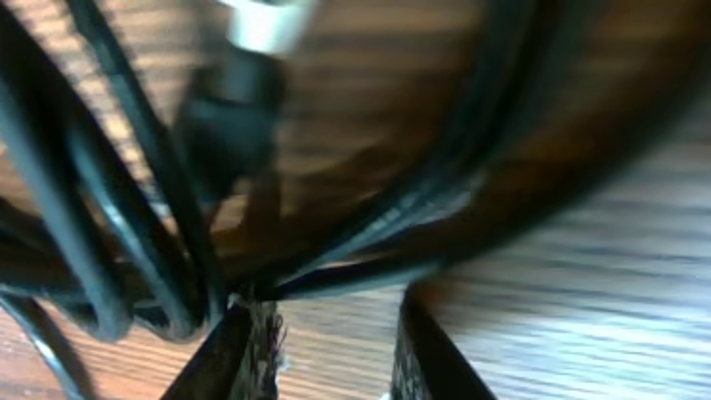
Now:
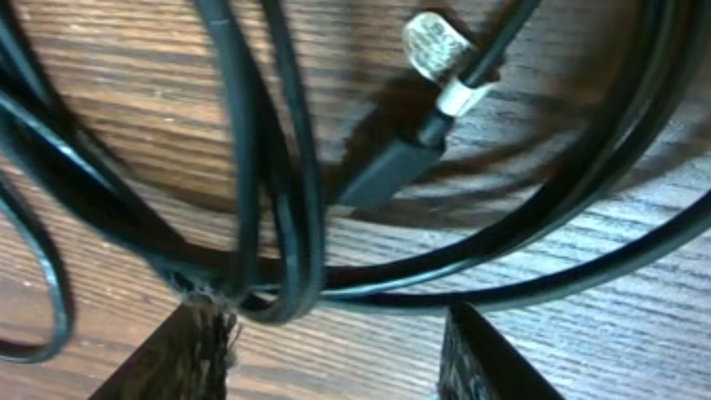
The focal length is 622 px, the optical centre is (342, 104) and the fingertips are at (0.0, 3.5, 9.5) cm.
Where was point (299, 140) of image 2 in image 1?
[129, 122]
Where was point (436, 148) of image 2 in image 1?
[261, 104]
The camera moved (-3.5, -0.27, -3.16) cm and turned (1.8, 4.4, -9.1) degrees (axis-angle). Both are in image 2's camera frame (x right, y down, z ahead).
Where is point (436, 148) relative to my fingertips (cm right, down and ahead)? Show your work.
Match in image 1: (261, 104)
Lens distortion: small
With the camera's turn undone = (261, 104) rotated by (-1.8, -4.4, 9.1) degrees = (211, 107)
Disparity in x = 211 - 436 = -225 px
Pixels from centre = 211 - 342 = -131 px
Depth = (focal length * move right - pixels from centre * move ahead) / disparity = (622 * (-3.5) - (-131) * (-3.16)) / (-225) = (-2177 - 413.96) / (-225) = -2590.96 / (-225) = 11.5 cm
Right of the camera = (x - centre x) * depth / focal length = (436 - 342) * 11.5 / 622 = 1.7 cm
Down from the camera = (y - centre y) * depth / focal length = (148 - 104) * 11.5 / 622 = 0.8 cm
From the fingertips = (right, down, depth) - fingertips = (1.7, 0.8, 11.5) - (0.0, 3.5, 9.5) = (1.7, -2.7, 2.0) cm
Between the fingers? no
